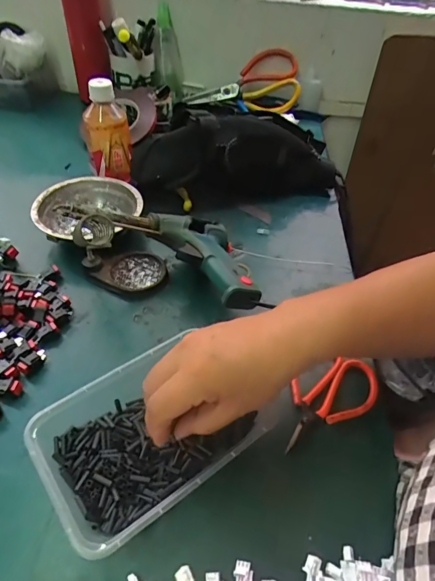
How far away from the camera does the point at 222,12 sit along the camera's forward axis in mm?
689

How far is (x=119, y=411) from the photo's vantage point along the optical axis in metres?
0.33

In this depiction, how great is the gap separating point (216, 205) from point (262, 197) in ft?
0.22

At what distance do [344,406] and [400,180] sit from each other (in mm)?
593

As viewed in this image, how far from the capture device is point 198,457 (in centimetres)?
31.2

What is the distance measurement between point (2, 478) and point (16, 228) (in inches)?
12.69

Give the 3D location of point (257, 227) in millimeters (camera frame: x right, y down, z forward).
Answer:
(52, -82, 517)

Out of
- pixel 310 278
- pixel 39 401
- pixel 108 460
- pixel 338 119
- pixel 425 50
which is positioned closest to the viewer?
pixel 108 460

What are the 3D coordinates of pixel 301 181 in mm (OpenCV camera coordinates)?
(119, -153, 561)

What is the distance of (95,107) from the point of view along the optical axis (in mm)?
516

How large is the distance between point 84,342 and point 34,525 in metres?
0.16

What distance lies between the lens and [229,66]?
2.637 feet

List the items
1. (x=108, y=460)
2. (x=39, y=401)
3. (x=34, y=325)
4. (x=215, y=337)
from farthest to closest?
(x=34, y=325) → (x=39, y=401) → (x=108, y=460) → (x=215, y=337)

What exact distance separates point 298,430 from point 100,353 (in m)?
0.20

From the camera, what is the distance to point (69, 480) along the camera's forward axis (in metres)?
0.28

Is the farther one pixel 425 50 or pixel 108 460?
pixel 425 50

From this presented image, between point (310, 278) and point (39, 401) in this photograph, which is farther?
point (310, 278)

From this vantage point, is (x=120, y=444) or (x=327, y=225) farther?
(x=327, y=225)

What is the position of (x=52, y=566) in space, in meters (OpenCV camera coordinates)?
(-0.109, 0.181, 0.262)

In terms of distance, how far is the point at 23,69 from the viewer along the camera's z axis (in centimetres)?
70.8

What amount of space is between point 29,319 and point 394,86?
0.57 meters

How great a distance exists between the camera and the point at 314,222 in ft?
1.74

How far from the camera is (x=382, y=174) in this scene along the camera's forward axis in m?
0.78
